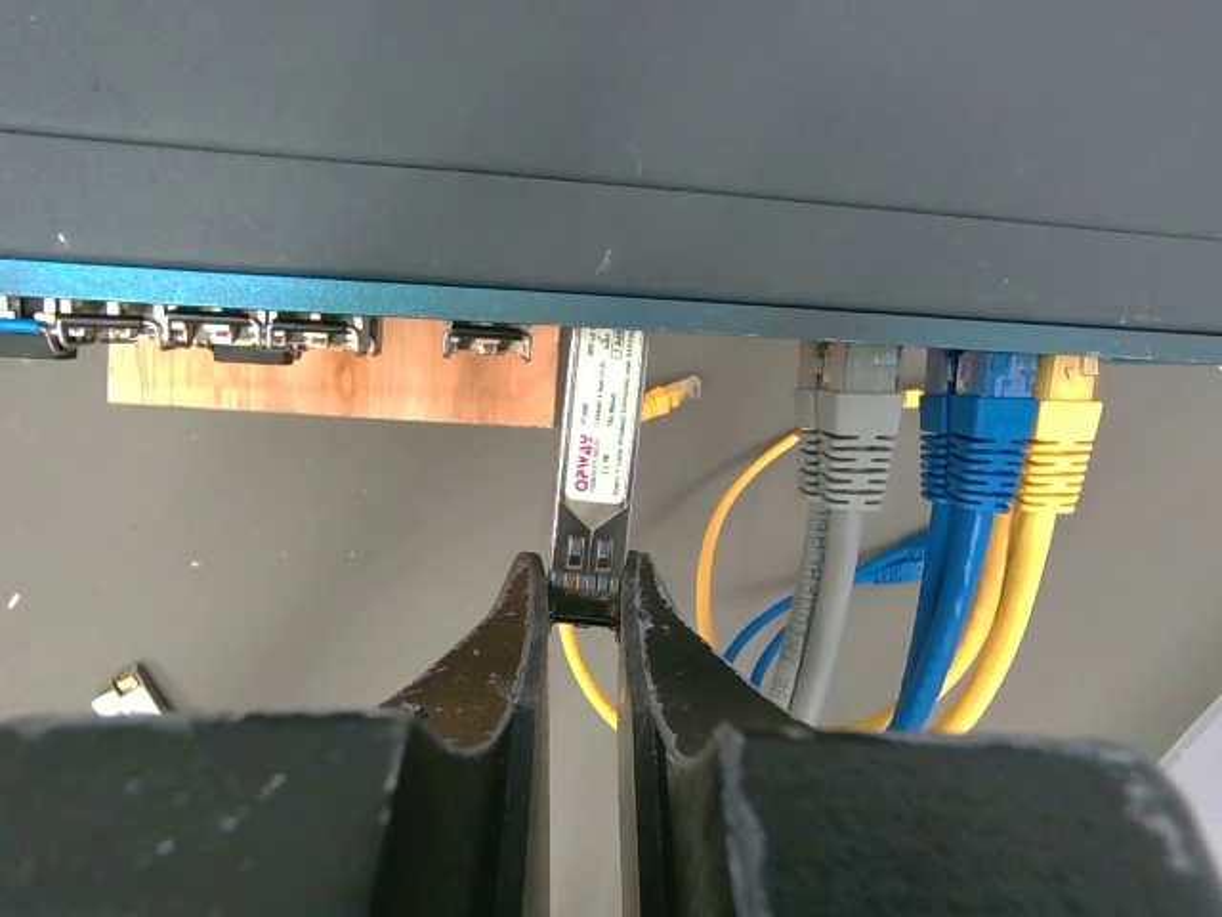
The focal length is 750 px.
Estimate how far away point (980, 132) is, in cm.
11.6
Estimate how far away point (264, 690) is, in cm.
39.8
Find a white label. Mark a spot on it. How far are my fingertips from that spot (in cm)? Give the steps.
Where the fingertips would meet: at (591, 566), depth ≈ 14.9 cm
White label: at (608, 373), depth ≈ 12.7 cm
Ahead = object depth - fingertip depth = 12.7 - 14.9 = -2.2 cm
Right of the fingertips ≈ 0.3 cm
Down from the fingertips ≈ -3.6 cm
Distance = √(ahead² + right² + down²) = √((-2.2)² + 0.3² + (-3.6)²) = 4.2 cm
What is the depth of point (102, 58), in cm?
9.5
